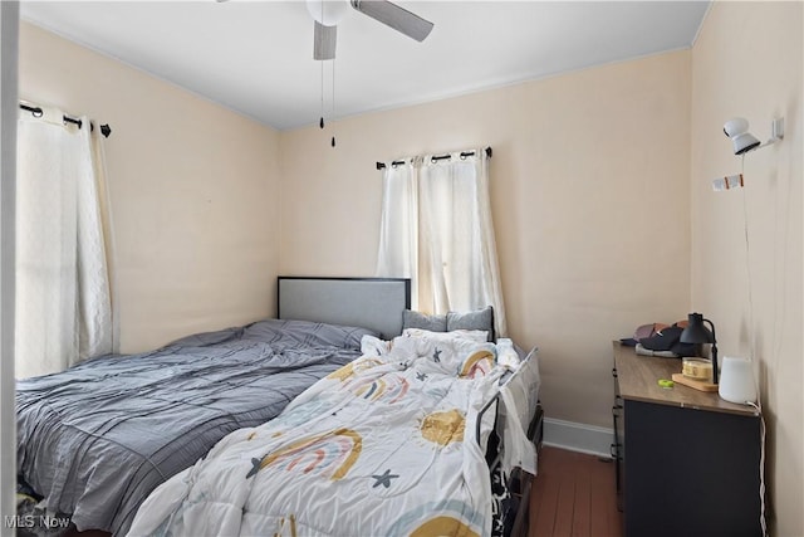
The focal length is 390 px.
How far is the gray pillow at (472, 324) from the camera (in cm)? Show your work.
Edges: (446, 323), (494, 323)
Actual size ≈ 36.1 cm
Apparent size = 494 − 446 = 48 px
Depth = focal length × actual size ÷ apparent size = 390 × 36.1 ÷ 48 = 293.3 cm
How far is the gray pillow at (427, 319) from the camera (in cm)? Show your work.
Edges: (402, 319), (447, 322)
Actual size ≈ 35.3 cm
Apparent size = √((447 − 402)² + (322 − 319)²) = 45 px
Depth = focal length × actual size ÷ apparent size = 390 × 35.3 ÷ 45 = 305.9 cm
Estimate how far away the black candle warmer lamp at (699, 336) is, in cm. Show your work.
Edges: (689, 313), (717, 383)
Actual size ≈ 32.2 cm
Apparent size = √((717 − 689)² + (383 − 313)²) = 75 px
Depth = focal length × actual size ÷ apparent size = 390 × 32.2 ÷ 75 = 167.4 cm
